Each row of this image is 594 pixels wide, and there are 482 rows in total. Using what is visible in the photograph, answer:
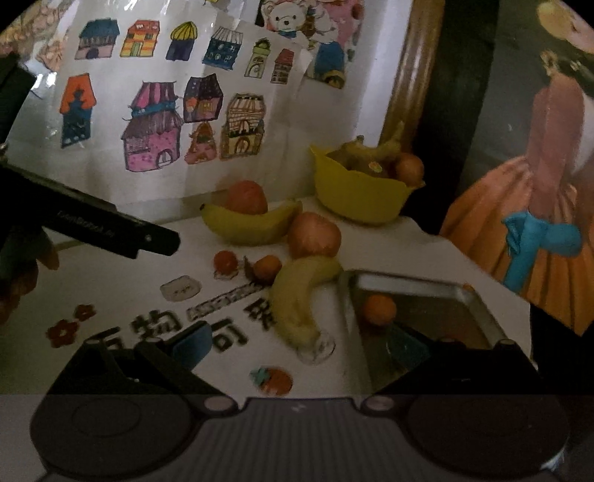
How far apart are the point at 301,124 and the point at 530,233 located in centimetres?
64.9

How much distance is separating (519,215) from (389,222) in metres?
0.411

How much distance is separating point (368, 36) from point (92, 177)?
59.0cm

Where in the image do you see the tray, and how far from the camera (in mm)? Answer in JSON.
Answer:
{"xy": [479, 307], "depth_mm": 301}

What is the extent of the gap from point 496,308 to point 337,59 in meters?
0.528

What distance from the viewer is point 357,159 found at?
1.448ft

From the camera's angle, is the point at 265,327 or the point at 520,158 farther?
the point at 520,158

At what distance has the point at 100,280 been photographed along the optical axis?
0.224 meters

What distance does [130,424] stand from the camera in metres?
0.041

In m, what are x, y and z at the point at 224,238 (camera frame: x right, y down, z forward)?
(-0.095, -0.023, 0.347)

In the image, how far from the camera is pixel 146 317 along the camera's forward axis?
20.7 centimetres

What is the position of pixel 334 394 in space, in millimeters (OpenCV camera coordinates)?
(27, 104, 187)

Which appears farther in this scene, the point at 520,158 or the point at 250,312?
the point at 520,158

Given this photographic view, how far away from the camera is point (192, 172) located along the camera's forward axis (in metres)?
0.340

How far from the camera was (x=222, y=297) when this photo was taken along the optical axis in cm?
25.5

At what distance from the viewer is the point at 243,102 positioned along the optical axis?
0.350 metres

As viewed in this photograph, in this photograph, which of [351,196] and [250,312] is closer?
[250,312]

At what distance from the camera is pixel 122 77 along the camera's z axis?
0.683 feet
